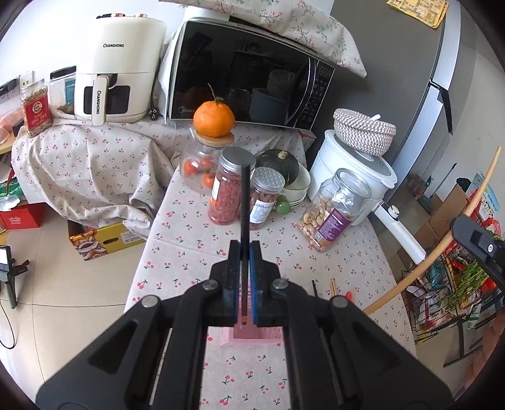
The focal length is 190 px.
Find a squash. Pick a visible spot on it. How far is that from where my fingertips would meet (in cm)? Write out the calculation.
Where the fingertips would meet: pixel (243, 248), depth ~ 13.1 cm
Squash: pixel (279, 160), depth ~ 42.1 cm
Forward = object depth - fingertip depth = 42.1 - 13.1 = 29.0 cm
Right of the fingertips ~ 7.9 cm
Down from the fingertips ~ -11.9 cm
Total distance = sqrt(forward**2 + right**2 + down**2) = sqrt(29.0**2 + 7.9**2 + (-11.9)**2) = 32.3 cm
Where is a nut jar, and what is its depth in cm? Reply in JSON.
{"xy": [341, 198], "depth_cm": 32.6}
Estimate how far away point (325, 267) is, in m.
0.365
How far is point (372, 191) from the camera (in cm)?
37.8
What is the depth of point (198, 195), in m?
0.423
